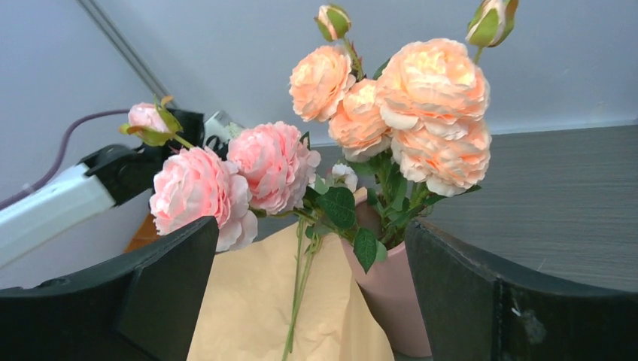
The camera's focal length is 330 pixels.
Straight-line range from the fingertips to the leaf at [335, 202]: 13 centimeters.
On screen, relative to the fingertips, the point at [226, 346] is lower.
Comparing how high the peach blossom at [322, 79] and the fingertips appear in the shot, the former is higher.
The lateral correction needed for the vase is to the right.
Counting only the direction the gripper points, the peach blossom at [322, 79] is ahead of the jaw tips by 17 centimeters.
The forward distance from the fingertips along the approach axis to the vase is 6 centimeters.
